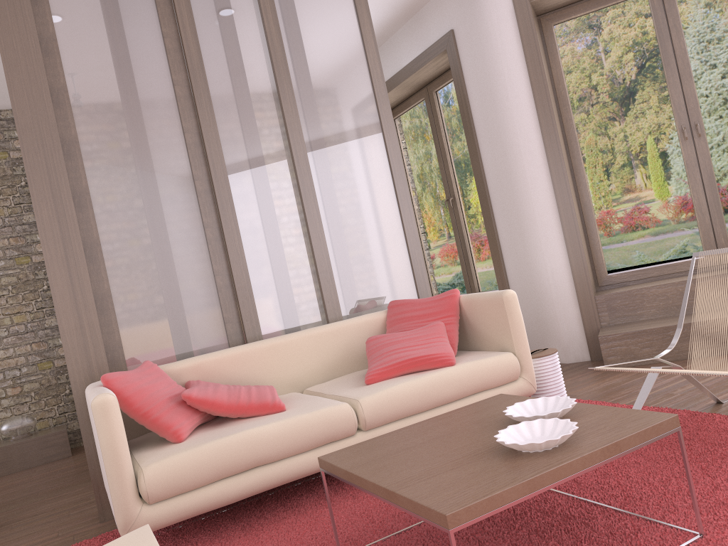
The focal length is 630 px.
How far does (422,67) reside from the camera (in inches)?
228

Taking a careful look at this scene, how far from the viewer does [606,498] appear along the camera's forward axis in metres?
2.29

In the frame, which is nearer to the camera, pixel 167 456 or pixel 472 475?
pixel 472 475

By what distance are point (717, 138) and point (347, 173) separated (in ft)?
9.16

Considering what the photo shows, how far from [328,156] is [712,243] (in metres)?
2.95

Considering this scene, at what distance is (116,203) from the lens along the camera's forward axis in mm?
3678

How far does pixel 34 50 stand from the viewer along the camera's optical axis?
3462 mm

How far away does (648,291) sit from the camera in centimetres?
461

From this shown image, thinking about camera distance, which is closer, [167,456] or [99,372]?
[167,456]

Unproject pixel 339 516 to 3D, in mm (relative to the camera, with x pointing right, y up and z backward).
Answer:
(-104, -1037, -2684)

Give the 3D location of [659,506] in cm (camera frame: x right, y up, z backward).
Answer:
(100, -79, -214)

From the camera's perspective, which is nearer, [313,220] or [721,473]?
[721,473]

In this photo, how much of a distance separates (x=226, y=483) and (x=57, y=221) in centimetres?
176

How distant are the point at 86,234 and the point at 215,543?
6.20ft

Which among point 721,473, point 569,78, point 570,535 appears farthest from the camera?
point 569,78

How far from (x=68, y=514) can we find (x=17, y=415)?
2494mm

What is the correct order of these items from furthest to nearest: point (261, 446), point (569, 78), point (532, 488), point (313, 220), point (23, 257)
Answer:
1. point (23, 257)
2. point (569, 78)
3. point (313, 220)
4. point (261, 446)
5. point (532, 488)

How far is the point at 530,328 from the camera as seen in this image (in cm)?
519

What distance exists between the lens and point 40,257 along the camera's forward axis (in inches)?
234

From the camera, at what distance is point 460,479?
1.74 metres

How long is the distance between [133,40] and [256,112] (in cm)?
83

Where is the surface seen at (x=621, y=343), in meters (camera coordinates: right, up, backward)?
(1.77, -0.48, -4.34)

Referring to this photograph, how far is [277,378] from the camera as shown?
363 cm
